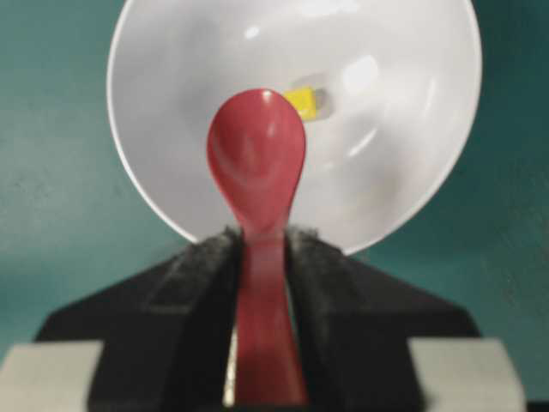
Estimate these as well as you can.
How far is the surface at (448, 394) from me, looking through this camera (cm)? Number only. 7.0
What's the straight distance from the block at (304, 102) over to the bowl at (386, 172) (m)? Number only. 0.045
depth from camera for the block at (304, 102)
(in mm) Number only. 234
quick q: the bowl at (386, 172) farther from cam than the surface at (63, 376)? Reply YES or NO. YES
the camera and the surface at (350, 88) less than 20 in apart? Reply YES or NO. YES
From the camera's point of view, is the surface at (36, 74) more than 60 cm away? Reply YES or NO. NO
